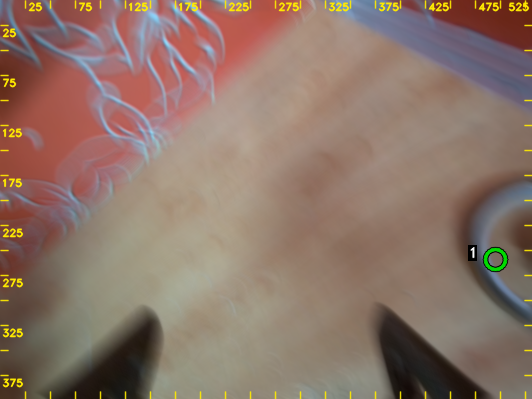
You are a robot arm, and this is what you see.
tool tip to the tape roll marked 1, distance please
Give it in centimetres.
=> about 16.6 centimetres
